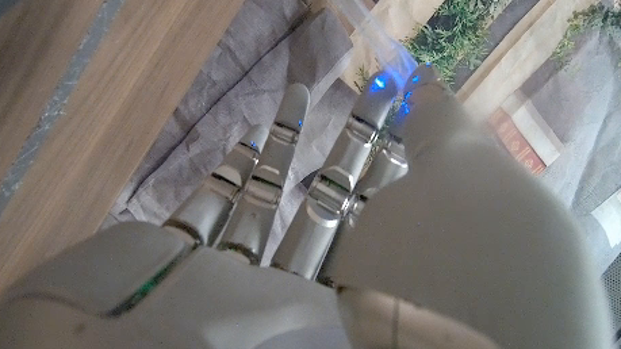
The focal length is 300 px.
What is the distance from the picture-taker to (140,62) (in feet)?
0.944

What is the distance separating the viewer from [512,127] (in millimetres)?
525

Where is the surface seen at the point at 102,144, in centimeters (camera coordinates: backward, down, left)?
(-31.4, -2.8, 21.7)

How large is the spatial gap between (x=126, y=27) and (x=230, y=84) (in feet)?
0.811

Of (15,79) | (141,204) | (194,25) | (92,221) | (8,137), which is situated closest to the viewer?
(15,79)

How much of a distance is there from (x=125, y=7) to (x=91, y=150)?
148 mm

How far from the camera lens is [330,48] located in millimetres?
468

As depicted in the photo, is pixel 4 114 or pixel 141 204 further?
pixel 141 204

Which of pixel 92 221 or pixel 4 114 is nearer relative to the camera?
pixel 4 114

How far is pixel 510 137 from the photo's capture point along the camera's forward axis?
52.9 centimetres

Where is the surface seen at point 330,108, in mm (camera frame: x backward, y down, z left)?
(-491, -96, -33)

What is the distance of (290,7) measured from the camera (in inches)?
18.46

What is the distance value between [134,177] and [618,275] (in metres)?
1.685

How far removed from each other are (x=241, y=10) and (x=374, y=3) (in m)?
0.199

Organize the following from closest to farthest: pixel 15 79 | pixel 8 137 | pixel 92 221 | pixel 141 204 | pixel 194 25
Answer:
pixel 15 79, pixel 8 137, pixel 194 25, pixel 92 221, pixel 141 204

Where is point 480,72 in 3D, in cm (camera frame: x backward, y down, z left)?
(-50.9, -15.5, -28.2)

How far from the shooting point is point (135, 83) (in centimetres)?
30.5

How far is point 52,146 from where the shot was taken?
9.40 inches

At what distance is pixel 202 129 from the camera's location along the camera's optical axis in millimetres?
479

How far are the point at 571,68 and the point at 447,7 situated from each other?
0.236m

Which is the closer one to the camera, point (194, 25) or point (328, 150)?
point (194, 25)

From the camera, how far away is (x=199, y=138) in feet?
1.579
